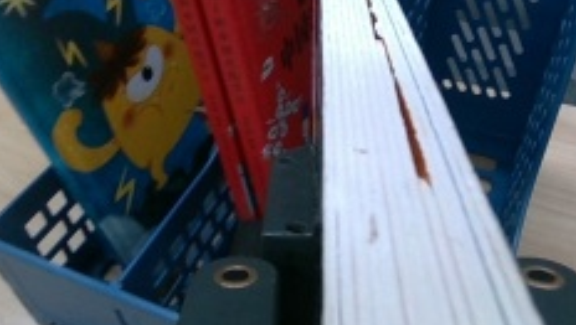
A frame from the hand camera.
I want to know how far the book at <396, 231> is from the camera. (in cm) Roughly is fine. Answer: I'd say 7 cm.
Would you say the spot at pixel <271, 281> is behind the spot at pixel <418, 26>, depth-wise, from the camera's view? Answer: nope
How far away from the viewer does the spot at pixel <155, 43> sit? (in cm) Roughly is fine. Answer: It's 30 cm away.
